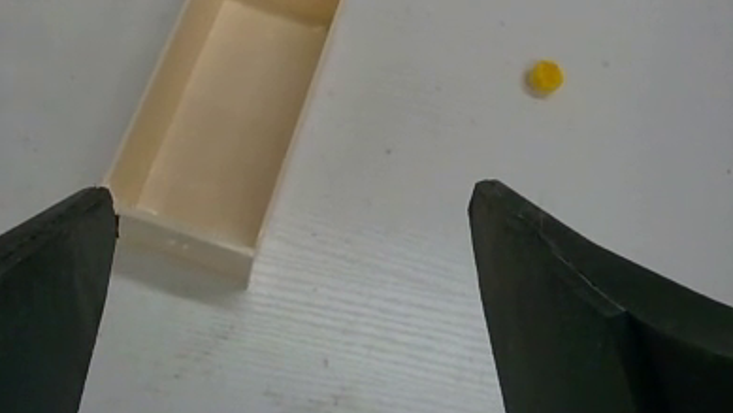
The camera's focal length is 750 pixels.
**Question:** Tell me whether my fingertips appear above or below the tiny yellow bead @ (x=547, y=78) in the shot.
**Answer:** below

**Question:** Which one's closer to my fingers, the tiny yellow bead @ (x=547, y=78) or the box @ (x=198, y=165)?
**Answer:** box

